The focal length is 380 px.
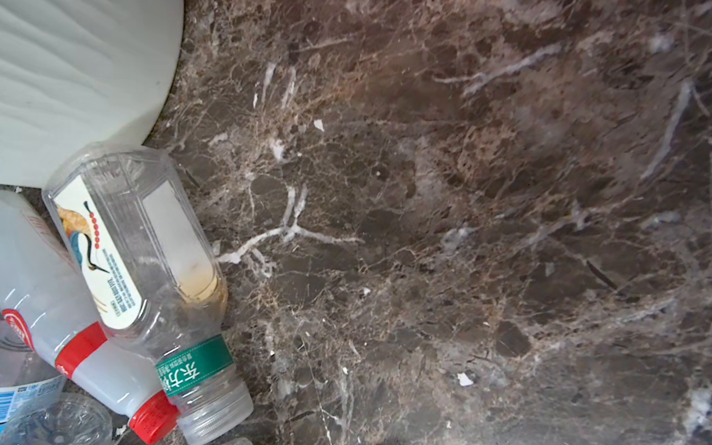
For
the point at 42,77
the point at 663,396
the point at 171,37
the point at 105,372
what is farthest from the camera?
the point at 171,37

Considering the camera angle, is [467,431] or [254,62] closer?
[467,431]

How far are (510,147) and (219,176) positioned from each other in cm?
18.0

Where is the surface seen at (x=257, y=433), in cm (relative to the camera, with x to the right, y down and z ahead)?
(-6.2, 12.4, 23.2)

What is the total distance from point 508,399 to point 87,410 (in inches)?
11.41

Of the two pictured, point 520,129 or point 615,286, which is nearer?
point 615,286

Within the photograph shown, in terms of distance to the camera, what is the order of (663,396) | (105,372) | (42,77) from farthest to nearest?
(105,372) → (42,77) → (663,396)

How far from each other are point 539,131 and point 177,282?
0.199 m

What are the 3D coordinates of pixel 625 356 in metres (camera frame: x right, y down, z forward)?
(0.122, 0.057, 0.167)

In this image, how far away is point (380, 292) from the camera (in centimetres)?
21.2

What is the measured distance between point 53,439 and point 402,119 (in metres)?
0.287

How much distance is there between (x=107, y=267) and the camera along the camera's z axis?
0.202 meters

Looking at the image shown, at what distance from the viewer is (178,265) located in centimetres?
20.9

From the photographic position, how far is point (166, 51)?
0.270 meters

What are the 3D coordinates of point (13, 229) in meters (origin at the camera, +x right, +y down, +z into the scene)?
(-0.229, 0.005, 0.262)

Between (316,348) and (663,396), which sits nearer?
(663,396)

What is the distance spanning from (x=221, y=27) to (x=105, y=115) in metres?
0.091

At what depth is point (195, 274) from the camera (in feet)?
0.717

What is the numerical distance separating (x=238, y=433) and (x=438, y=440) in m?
0.128

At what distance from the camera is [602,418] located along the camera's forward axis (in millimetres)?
167

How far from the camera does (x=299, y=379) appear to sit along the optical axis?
8.85 inches

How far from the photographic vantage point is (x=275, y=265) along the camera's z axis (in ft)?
0.781

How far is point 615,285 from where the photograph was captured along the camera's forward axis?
17.1cm
